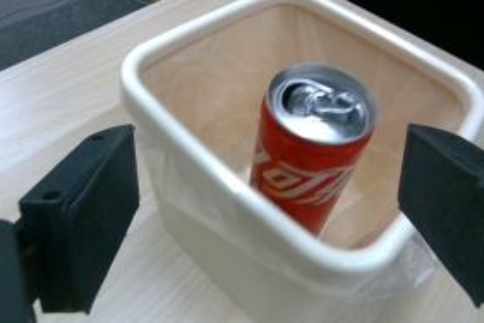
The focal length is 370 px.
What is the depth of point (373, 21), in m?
0.514
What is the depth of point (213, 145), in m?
0.301
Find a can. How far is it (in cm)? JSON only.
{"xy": [318, 109], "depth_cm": 17.8}
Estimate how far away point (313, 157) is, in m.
0.172
